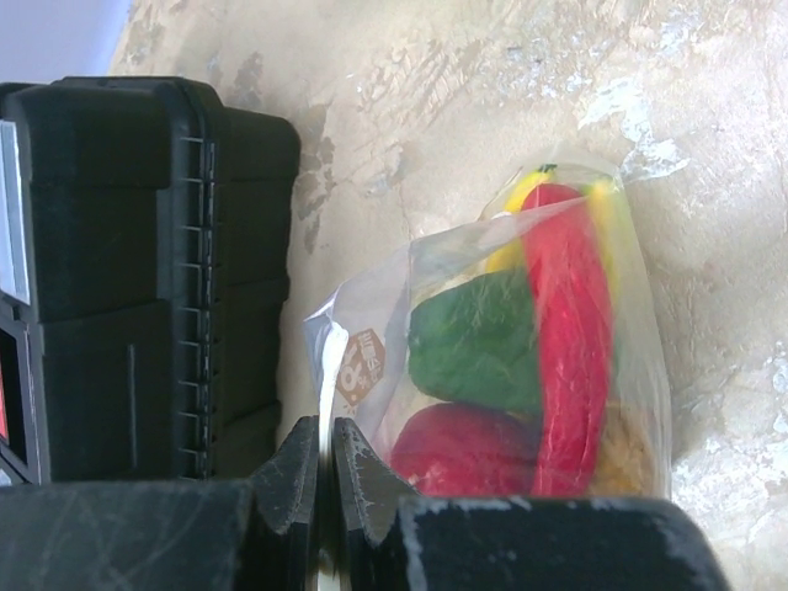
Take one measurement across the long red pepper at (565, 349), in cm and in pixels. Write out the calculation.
True size ≈ 2.9 cm
Endpoints: (539, 351), (611, 348)
Size in the image = sqrt((611 - 539)^2 + (351 - 348)^2) = 72 px
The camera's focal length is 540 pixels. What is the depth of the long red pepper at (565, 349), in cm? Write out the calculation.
Distance from the camera = focal length * true size / size in the image = 540 * 2.9 / 72 = 21.8 cm
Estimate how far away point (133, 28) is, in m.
0.543
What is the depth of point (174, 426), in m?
0.388
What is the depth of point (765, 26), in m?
0.242
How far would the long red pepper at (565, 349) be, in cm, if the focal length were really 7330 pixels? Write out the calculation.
Distance from the camera = focal length * true size / size in the image = 7330 * 2.9 / 72 = 295.2 cm
